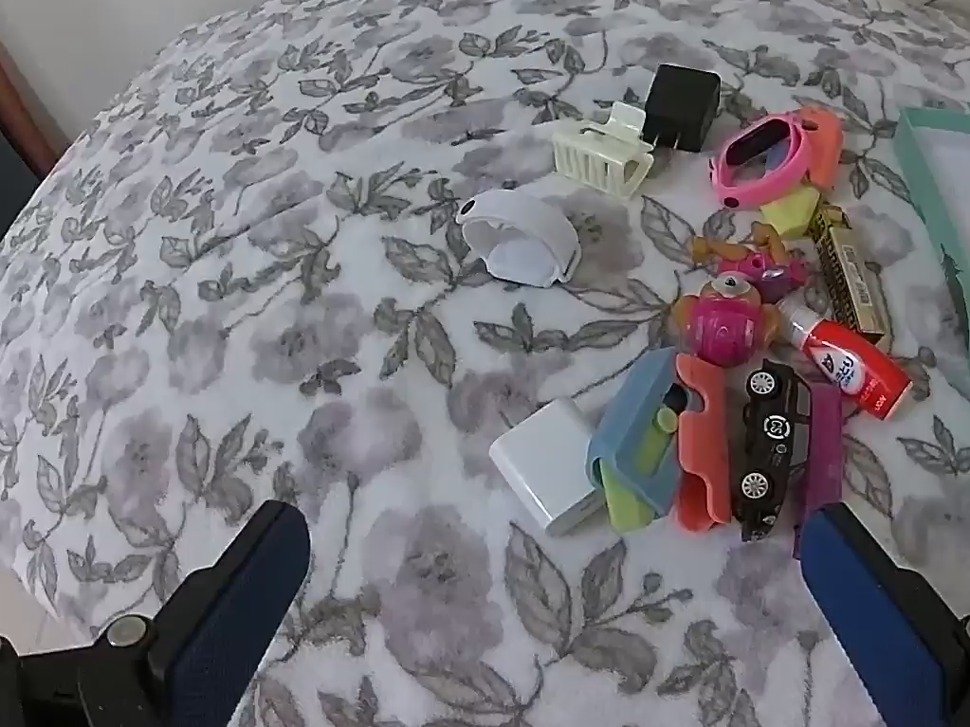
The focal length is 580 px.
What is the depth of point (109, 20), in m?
0.699
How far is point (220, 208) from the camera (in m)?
0.382
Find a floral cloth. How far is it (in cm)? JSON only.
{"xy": [240, 299], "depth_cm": 32.8}
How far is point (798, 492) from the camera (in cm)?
22.5
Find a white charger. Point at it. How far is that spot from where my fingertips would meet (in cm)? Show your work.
Where the fingertips would meet: at (550, 492), depth ≈ 13.1 cm
White charger: at (540, 457), depth ≈ 22.5 cm
Forward = object depth − fingertip depth = 22.5 − 13.1 = 9.4 cm
Right of the fingertips ≈ -0.4 cm
Down from the fingertips ≈ 1.1 cm
Total distance = √(forward² + right² + down²) = √(9.4² + (-0.4)² + 1.1²) = 9.5 cm
